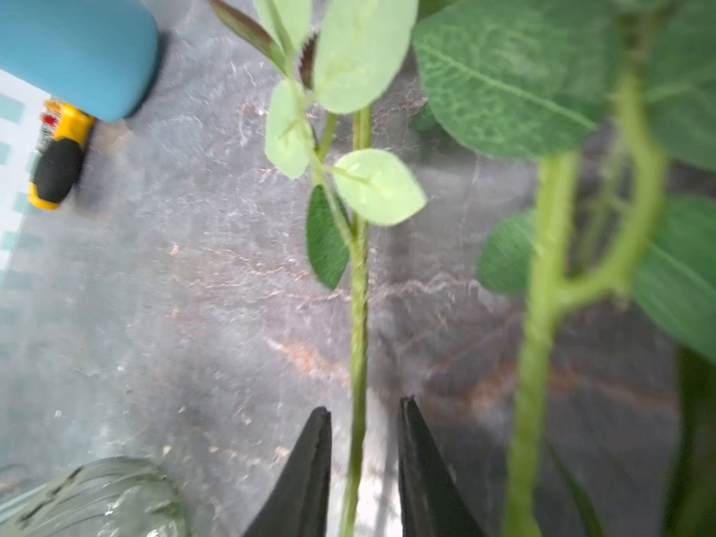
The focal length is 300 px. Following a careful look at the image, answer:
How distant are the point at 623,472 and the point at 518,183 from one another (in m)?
0.080

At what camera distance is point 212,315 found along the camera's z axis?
6.77 inches

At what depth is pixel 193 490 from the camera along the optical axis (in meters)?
0.160

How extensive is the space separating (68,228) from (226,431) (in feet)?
1.017

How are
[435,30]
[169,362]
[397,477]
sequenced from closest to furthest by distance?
1. [435,30]
2. [397,477]
3. [169,362]

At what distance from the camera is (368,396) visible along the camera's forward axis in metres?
0.117

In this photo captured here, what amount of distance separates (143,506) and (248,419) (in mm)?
67

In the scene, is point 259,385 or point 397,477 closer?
point 397,477

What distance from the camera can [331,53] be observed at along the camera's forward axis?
0.089 meters

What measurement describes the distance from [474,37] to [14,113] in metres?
0.662

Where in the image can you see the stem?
[358, 302]

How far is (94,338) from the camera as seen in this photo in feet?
0.805

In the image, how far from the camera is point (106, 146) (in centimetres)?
29.3

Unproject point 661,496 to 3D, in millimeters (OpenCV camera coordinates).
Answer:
(74, 52, 74)

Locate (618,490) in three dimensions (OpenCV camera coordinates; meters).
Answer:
(0.067, 0.053, 0.078)

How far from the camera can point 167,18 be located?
0.867 feet

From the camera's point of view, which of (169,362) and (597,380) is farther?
(169,362)

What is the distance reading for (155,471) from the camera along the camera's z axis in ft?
0.566
